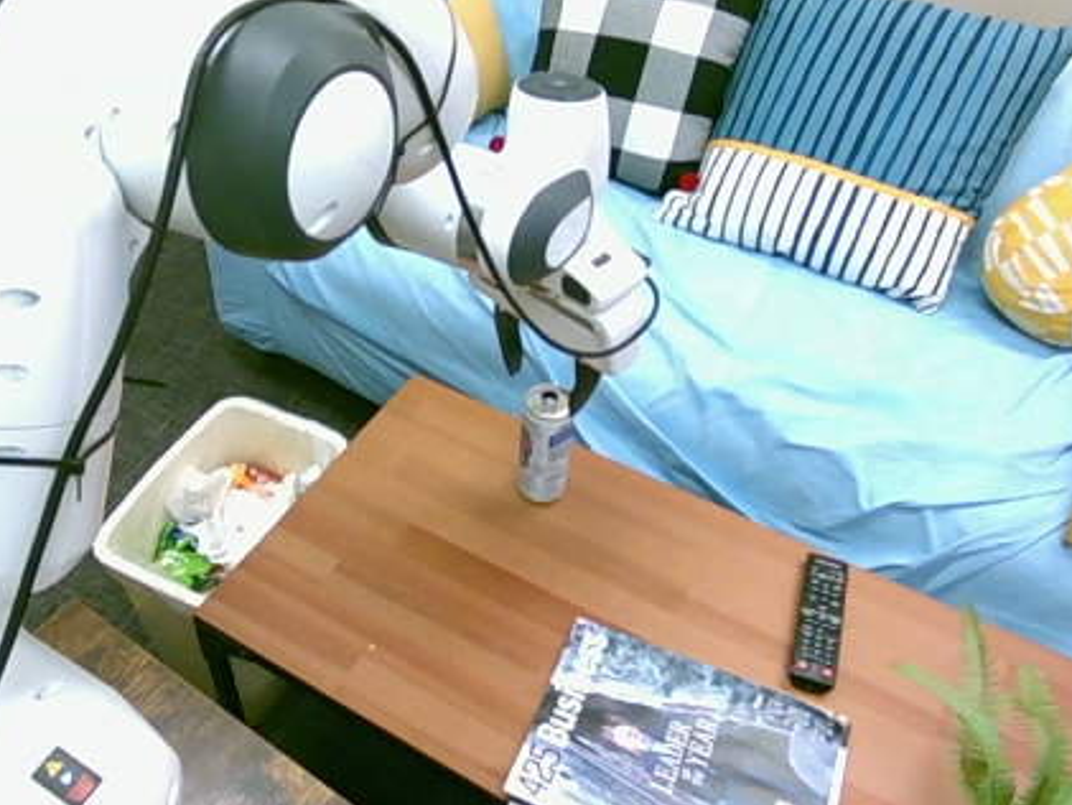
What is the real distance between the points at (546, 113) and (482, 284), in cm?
25.2
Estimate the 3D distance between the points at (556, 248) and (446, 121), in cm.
24.0
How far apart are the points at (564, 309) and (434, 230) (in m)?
0.189
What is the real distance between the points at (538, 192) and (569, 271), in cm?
12.6
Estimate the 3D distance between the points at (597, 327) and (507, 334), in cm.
14.7
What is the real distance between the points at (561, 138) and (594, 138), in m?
0.038
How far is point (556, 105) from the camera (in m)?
0.765
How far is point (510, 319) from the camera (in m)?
1.008
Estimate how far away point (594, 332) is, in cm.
90.0
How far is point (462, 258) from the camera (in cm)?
78.9
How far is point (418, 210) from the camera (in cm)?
78.6
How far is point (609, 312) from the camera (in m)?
0.869
